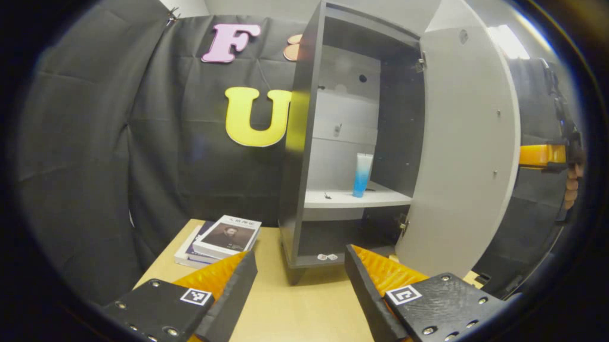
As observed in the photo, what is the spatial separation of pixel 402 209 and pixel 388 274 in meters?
0.569

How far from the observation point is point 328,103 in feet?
2.412

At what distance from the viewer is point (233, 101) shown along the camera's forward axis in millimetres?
832

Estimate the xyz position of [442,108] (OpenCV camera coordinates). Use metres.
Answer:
(0.406, -0.200, 0.420)

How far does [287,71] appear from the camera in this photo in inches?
34.99

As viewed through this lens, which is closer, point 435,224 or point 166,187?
point 435,224

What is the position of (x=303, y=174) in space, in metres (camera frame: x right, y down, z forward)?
(-0.003, 0.010, 0.435)

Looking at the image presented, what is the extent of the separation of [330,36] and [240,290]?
83.6 centimetres

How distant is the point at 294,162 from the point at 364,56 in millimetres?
700

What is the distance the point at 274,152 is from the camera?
91.0cm

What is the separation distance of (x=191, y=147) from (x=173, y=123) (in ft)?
0.577

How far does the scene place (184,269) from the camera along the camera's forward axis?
1.630ft

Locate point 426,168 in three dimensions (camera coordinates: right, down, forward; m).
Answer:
(0.373, -0.004, 0.499)

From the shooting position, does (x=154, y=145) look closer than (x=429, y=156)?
No

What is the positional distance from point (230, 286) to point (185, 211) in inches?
38.71

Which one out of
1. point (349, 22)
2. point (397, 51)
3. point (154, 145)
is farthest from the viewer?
point (154, 145)

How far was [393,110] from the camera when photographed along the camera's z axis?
2.224 feet

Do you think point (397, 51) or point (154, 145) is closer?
point (397, 51)

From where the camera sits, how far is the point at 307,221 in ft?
2.532

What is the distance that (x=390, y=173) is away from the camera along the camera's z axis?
70.2 centimetres

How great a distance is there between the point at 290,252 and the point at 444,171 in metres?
0.496

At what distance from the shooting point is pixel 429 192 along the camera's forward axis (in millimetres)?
472

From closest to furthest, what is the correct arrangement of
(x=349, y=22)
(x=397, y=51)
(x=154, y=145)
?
(x=349, y=22), (x=397, y=51), (x=154, y=145)
